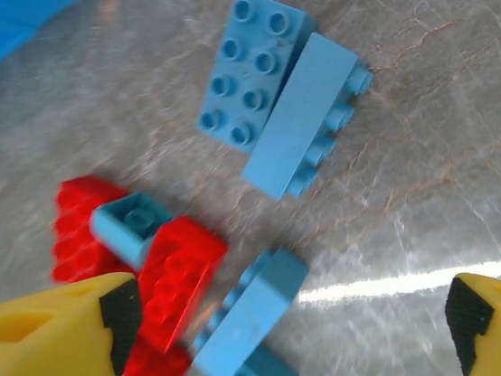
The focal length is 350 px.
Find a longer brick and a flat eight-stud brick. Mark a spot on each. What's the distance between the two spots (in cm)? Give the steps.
Longer brick: at (307, 115), depth ≈ 13.2 cm
Flat eight-stud brick: at (254, 69), depth ≈ 14.3 cm
Offset across the image ≈ 2.9 cm
Depth offset = 14.3 - 13.2 = 1.1 cm
Distance = sqrt(offset across the image^2 + depth offset^2) = sqrt(2.9^2 + 1.1^2) = 3.1 cm
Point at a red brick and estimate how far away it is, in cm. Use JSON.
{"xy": [181, 277], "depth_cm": 17.6}
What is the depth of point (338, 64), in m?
0.125
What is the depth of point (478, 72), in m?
0.139
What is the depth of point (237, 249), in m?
0.188
